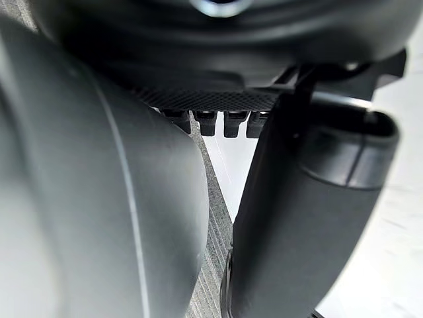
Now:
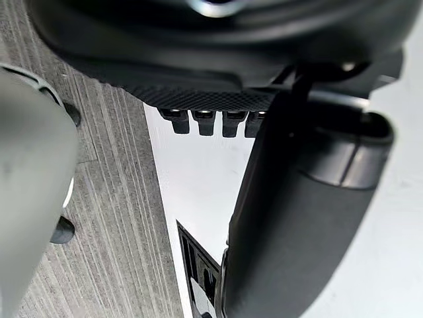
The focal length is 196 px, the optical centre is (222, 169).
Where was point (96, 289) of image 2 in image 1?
out of view
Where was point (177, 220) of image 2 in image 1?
hidden
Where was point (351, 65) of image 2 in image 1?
on the gripper
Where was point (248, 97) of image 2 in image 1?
on the gripper
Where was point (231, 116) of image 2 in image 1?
on the gripper
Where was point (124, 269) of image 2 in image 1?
out of view
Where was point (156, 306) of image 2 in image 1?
out of view
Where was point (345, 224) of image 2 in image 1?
on the gripper
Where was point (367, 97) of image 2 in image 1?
on the gripper
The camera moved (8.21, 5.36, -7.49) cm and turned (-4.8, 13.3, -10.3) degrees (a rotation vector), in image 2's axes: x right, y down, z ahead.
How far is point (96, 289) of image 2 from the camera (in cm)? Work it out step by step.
Match in image 1: out of view, so can't triangulate
Estimated depth ≈ 60.3 cm
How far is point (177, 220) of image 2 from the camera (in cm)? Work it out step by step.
Match in image 1: hidden, so can't triangulate
Estimated depth ≈ 56.6 cm
